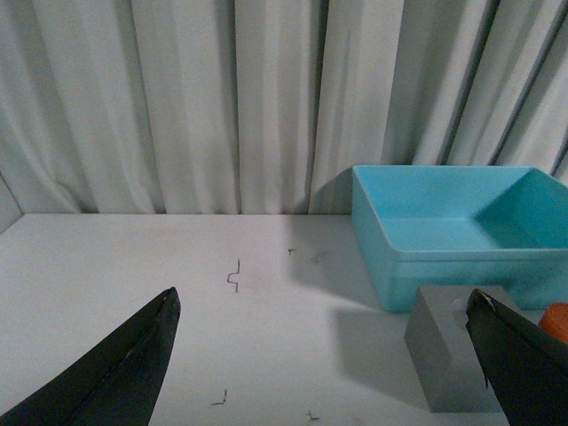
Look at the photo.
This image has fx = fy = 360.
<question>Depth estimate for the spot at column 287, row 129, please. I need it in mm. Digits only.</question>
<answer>540</answer>
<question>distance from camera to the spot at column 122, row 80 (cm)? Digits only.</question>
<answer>49.7</answer>
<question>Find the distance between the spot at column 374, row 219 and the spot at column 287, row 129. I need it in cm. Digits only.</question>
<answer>19.7</answer>
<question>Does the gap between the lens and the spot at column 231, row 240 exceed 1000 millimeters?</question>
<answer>no</answer>
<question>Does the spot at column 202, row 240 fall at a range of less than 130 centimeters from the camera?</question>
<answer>yes</answer>
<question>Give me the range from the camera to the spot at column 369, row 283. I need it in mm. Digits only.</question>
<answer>486</answer>
